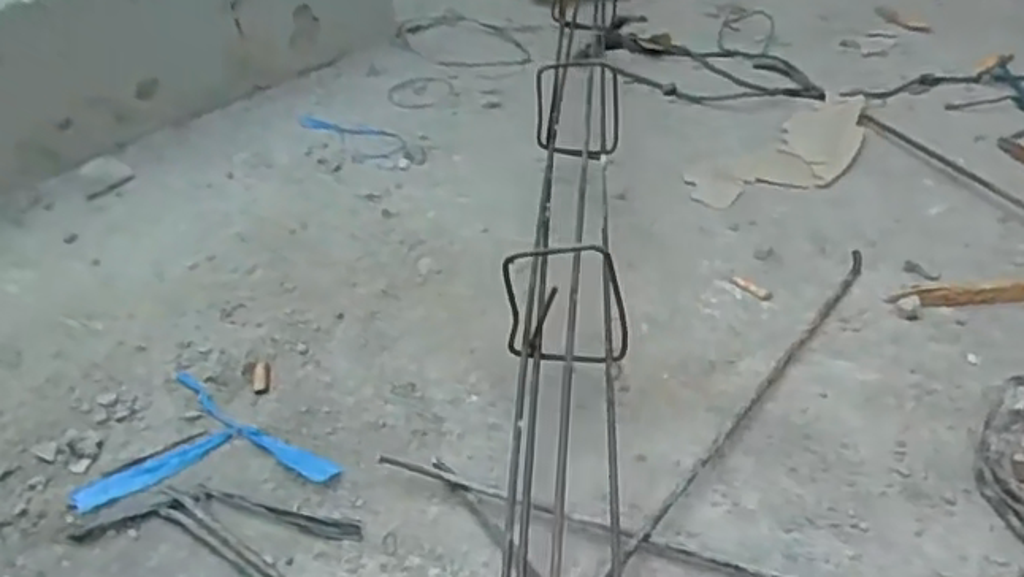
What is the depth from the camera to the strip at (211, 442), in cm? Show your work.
Edge pixels: (70, 501), (340, 468)
Physical size parallel to the image plane ≈ 19.3 cm
Size in pixels = sqrt((340 - 70)^2 + (501 - 468)^2) = 272 px
Focal length ≈ 890 px
Depth = focal length * physical size / size in pixels = 890 * 19.3 / 272 = 63.2 cm
